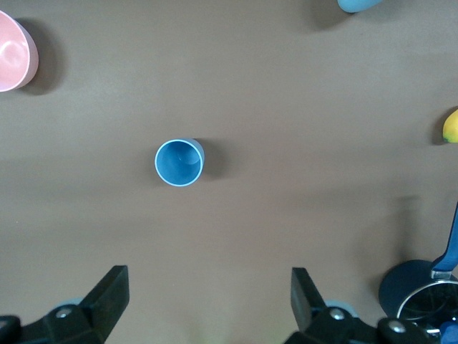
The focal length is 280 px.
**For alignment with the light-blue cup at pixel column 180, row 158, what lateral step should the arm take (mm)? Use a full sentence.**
Compared with the fingertips, the light-blue cup at pixel column 180, row 158 sits off to the side by 86 millimetres left.

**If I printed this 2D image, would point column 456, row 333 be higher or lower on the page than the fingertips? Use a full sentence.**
In the 2D image, point column 456, row 333 appears lower than the fingertips.

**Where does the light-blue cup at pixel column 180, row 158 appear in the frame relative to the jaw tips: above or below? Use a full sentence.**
The light-blue cup at pixel column 180, row 158 appears above the jaw tips in the frame.

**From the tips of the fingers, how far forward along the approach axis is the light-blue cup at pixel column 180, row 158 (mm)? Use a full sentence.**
In the gripper's forward direction, the gap from the tips to the light-blue cup at pixel column 180, row 158 measures 404 millimetres.

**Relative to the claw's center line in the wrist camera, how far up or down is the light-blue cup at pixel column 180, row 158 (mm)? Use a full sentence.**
In the gripper frame, the vertical correction needed to align with the light-blue cup at pixel column 180, row 158 is 44 millimetres up.

